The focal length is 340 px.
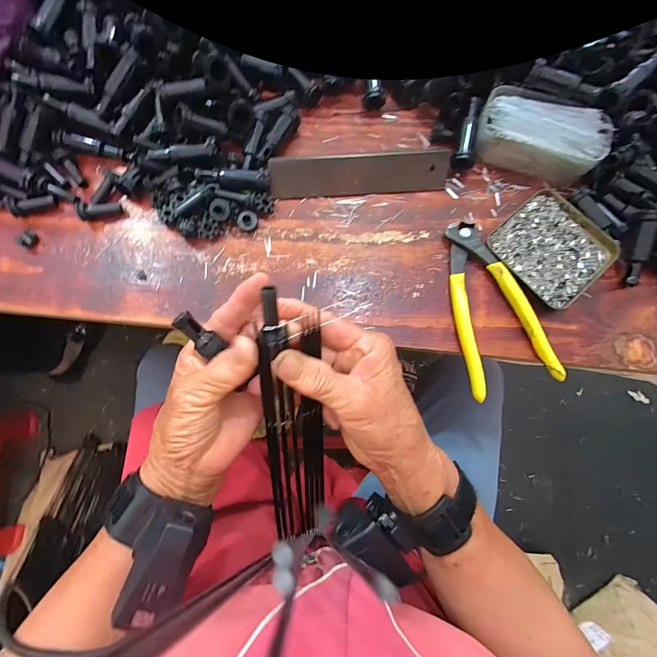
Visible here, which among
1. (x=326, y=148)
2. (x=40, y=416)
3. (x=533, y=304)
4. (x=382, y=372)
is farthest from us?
(x=40, y=416)

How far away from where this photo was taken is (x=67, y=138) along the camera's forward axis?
0.33m

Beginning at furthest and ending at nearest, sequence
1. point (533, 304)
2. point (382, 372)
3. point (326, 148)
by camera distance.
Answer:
point (326, 148)
point (533, 304)
point (382, 372)

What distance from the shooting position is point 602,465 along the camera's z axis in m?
1.11

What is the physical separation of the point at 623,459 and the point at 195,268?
1.32m

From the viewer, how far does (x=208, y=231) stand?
31.9 centimetres

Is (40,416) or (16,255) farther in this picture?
(40,416)

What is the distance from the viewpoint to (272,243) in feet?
1.07

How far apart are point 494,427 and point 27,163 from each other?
622 mm

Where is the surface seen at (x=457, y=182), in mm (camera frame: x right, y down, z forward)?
(132, -149, 344)

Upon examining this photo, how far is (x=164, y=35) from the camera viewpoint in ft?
1.03

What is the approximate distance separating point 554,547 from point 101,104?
126.5 centimetres

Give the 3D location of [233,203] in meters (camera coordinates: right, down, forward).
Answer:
(-0.091, -0.119, 0.320)

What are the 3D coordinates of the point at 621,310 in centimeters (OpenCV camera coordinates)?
(27.4, -1.6, 31.4)

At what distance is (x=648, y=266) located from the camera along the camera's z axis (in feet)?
1.01

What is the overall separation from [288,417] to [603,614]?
3.608 feet

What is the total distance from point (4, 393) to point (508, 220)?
3.897 ft

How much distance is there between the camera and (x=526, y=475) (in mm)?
941

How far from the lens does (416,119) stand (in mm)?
365

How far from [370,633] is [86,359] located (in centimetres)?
110.4

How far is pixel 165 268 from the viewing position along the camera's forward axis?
318mm

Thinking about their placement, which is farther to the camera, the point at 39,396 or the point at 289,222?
the point at 39,396

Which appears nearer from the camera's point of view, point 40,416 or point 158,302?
point 158,302
